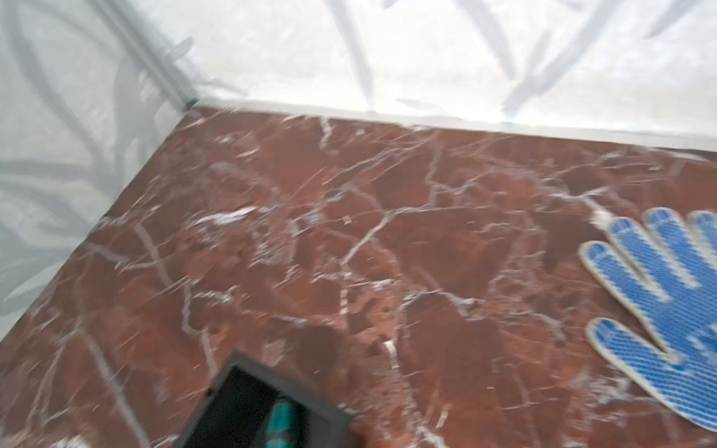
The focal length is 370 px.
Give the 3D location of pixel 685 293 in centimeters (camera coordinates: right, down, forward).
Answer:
(27.6, 5.5, 27.8)

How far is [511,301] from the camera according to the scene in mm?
332

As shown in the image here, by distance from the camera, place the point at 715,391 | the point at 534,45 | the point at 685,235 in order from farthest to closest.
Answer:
the point at 534,45 > the point at 685,235 > the point at 715,391

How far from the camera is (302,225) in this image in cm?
47.5

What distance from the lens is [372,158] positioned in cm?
50.0

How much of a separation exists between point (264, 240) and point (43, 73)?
406 mm

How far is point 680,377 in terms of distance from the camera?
24.7cm

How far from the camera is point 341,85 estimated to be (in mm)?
576

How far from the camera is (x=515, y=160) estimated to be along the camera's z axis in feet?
1.381

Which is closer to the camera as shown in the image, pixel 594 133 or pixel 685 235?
pixel 685 235

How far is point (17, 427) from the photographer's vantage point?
0.446 metres

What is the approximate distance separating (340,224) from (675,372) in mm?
350

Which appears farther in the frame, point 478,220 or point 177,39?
point 177,39

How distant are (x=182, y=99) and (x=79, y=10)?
0.169 meters

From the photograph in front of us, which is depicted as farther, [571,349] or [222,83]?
[222,83]

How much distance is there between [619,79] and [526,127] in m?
0.105

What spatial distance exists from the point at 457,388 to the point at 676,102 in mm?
363

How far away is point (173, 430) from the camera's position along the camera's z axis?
14.95 inches

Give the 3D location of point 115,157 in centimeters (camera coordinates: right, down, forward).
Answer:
(-39.8, -9.8, 69.8)

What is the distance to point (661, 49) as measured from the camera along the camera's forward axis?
1.122 feet

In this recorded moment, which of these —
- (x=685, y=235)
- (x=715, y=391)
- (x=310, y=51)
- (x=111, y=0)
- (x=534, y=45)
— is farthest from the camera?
(x=111, y=0)

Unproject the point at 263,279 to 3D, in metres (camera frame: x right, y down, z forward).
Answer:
(-0.106, 0.062, 0.447)

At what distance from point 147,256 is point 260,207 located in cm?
16.3
